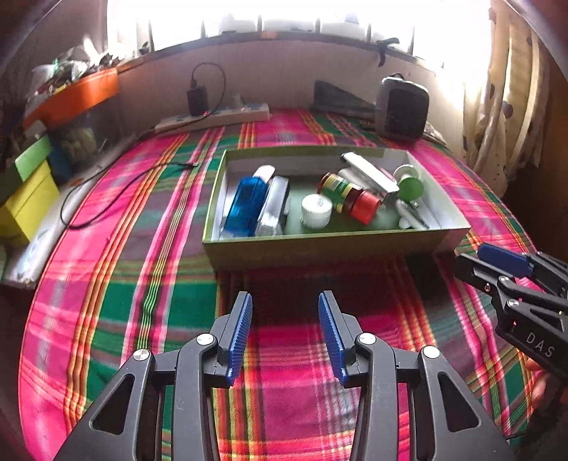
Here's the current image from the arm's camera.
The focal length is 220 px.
the spot at column 136, row 401/the spot at column 326, row 179 closer to camera ... the spot at column 136, row 401
lens-to-spot at column 104, row 288 distance ... 15.0cm
shallower of the spot at column 217, row 231 and the spot at column 451, row 181 ... the spot at column 217, row 231
straight-line distance the spot at column 104, row 288 to the spot at column 136, row 401 ... 16.2cm
true distance the spot at column 217, row 231 to the spot at column 190, row 229 ... 3.8cm
the spot at column 190, row 229 depth estimate ... 19.8cm
